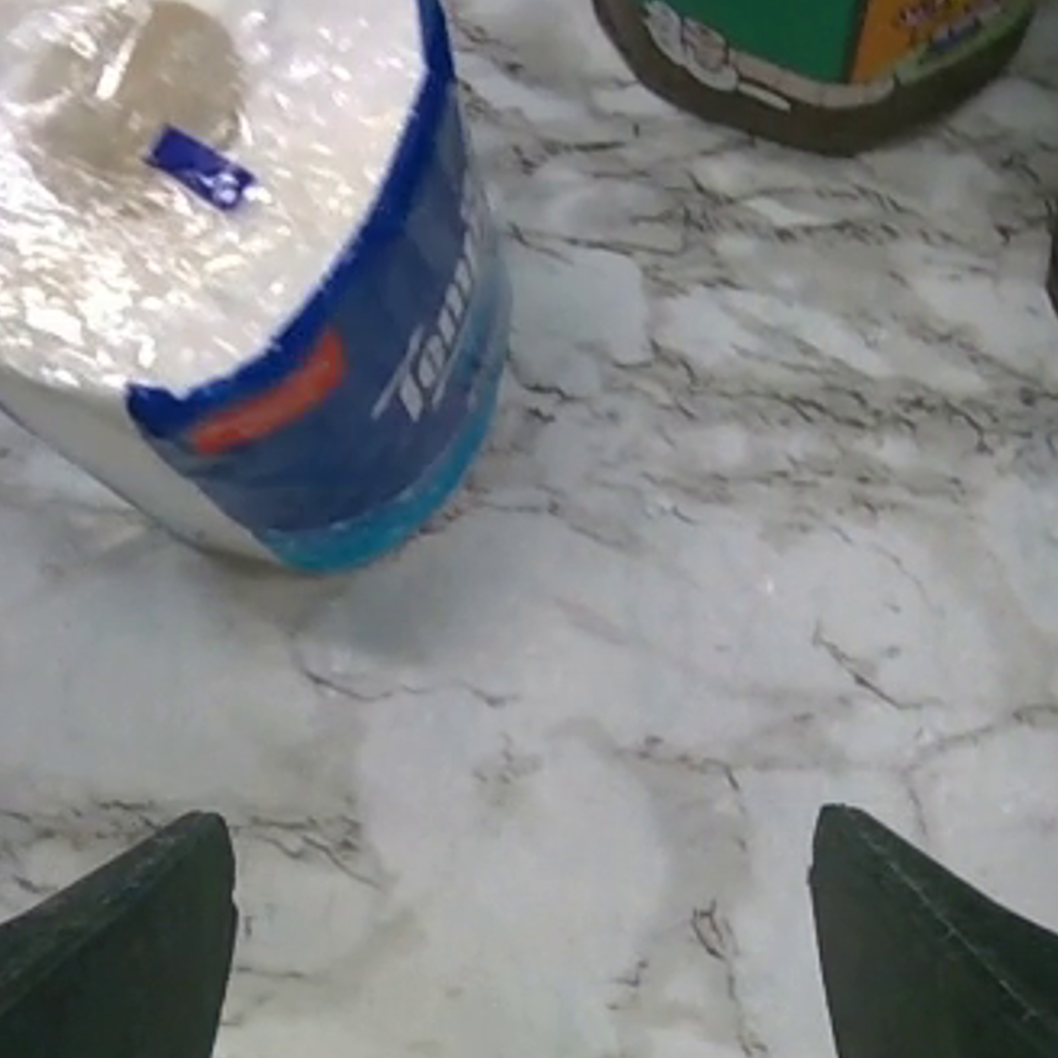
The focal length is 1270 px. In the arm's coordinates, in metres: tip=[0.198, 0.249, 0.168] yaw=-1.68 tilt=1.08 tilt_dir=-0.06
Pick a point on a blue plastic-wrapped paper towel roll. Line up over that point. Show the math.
Blue plastic-wrapped paper towel roll: at (156, 179)
Where the gripper would land: (606, 894)
Offset right in the image ≈ -0.065 m
Offset up in the image ≈ 0.114 m
Image right, in the arm's axes = (cos(yaw), sin(yaw)) = (cos(-1.68), sin(-1.68)) = (-0.109, -0.994)
Image up, in the arm's axes = (-sin(yaw), cos(yaw)) = (0.994, -0.109)
Move = offset right · image right + offset up · image up = -0.065 · (-0.109, -0.994) + 0.114 · (0.994, -0.109) = (0.120, 0.052) m
New position = tip + move = (0.198, 0.249) + (0.120, 0.052) = (0.318, 0.301) m
Distance to move = √(0.120² + 0.052²) = 0.131 m
Lined up before moving (within 0.02 m)? 0.131 ≥ 0.02, so no
